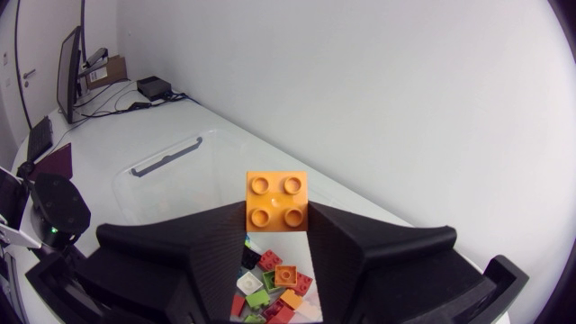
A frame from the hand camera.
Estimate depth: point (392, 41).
12.0 inches

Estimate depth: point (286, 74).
19.2 inches

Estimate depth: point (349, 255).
1.9 inches

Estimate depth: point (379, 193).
18.0 inches

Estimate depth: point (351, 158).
18.6 inches

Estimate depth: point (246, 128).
26.3 inches

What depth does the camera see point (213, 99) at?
28.4 inches

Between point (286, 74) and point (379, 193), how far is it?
14.9 inches

